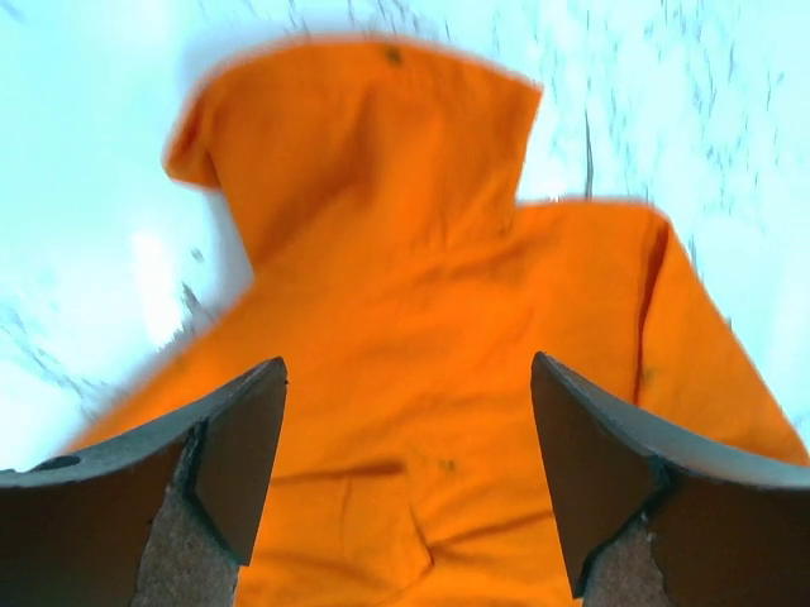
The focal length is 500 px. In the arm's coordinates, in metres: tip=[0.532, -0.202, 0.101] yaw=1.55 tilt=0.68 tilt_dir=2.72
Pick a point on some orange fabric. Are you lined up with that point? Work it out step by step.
Orange fabric: pixel (409, 294)
Where the gripper would land, going straight down: (355, 304)
Error right in the picture ≈ 0.026 m
Error up in the picture ≈ 0.003 m
Picture right, in the arm's axes = (cos(yaw), sin(yaw)) = (cos(1.55), sin(1.55)) = (0.021, 1.000)
Picture up, in the arm's axes = (-sin(yaw), cos(yaw)) = (-1.000, 0.021)
Move = error right * picture right + error up * picture up = 0.026 * (0.021, 1.000) + 0.003 * (-1.000, 0.021) = (-0.002, 0.026) m
Goal = tip + move = (0.532, -0.202) + (-0.002, 0.026) = (0.530, -0.176) m
Length of the move = sqrt((-0.002)^2 + 0.026^2) = 0.026 m
Lined up (within 0.02 m)? 0.026 >= 0.02, so no
